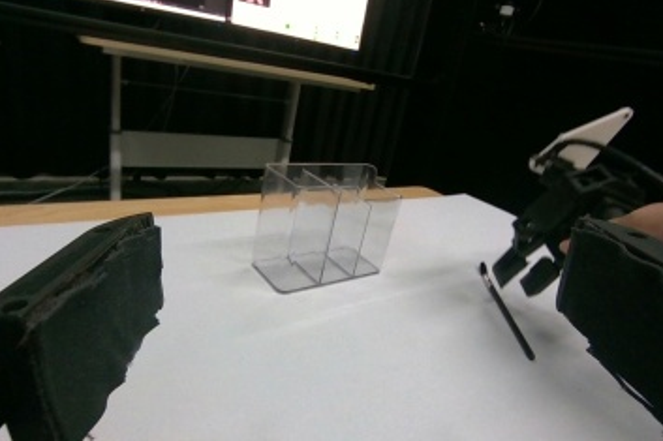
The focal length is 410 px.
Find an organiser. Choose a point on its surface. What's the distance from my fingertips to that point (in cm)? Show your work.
Where the fingertips would meet: at (356, 243), depth ≈ 11.4 cm
Organiser: at (327, 214), depth ≈ 35.1 cm
Ahead = object depth - fingertip depth = 35.1 - 11.4 = 23.7 cm
Right of the fingertips ≈ -0.4 cm
Down from the fingertips ≈ -0.9 cm
Total distance = √(ahead² + right² + down²) = √(23.7² + (-0.4)² + (-0.9)²) = 23.7 cm
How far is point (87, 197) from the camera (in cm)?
185.1
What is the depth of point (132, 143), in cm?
165.3
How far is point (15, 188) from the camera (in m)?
1.859
